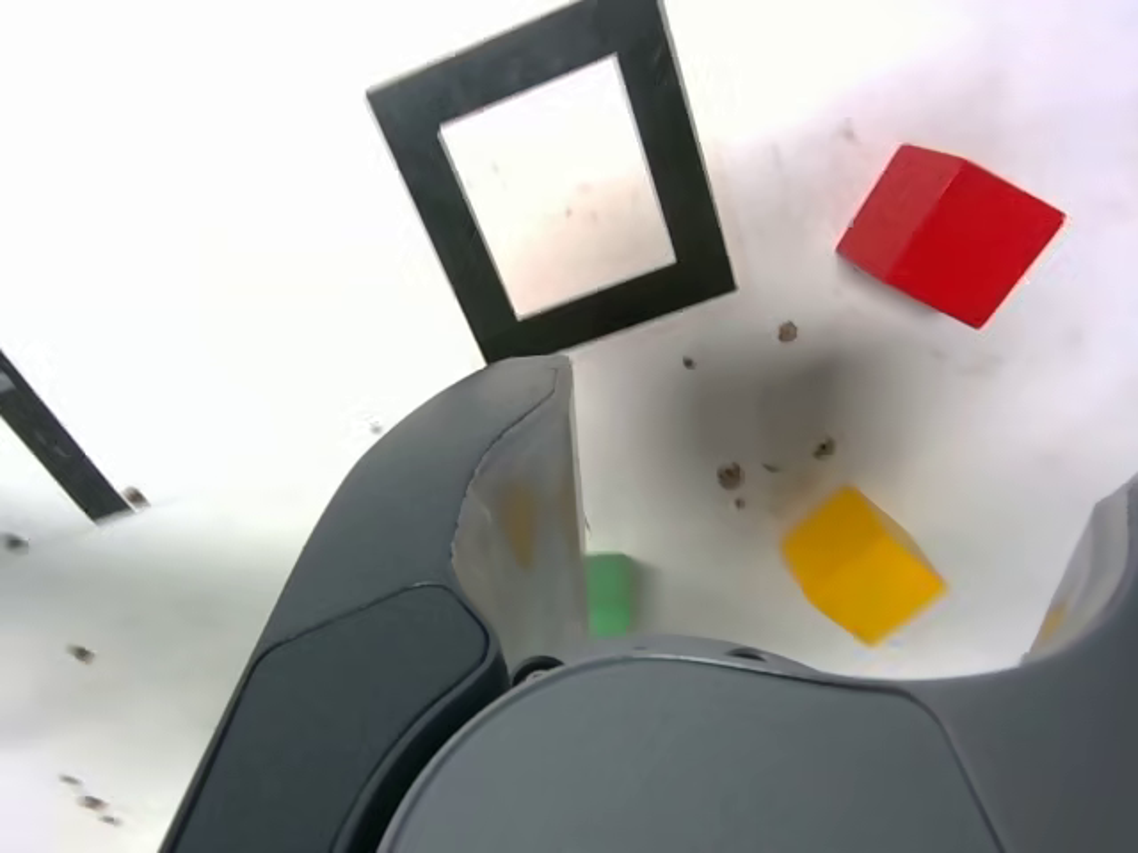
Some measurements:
**Question:** So if the yellow cube at 863,562 were to go to where the green cube at 612,592 is, what's that move in the camera's left/right, up/down and forward/back? Measure in cm. No need to be exact.
**Answer:** left: 10, down: 2 and forward: 3

**Question:** Picture-wise, is the green cube at 612,592 up or down from the red cube at 950,230?
**Answer:** down

**Question:** If the robot picked up the red cube at 950,230, would it need to carry it left or right to reach the green cube at 612,592?
**Answer:** left

**Question:** Is the red cube at 950,230 narrow enough for fingers limited to a 4 cm opening? Return a boolean.
**Answer:** False

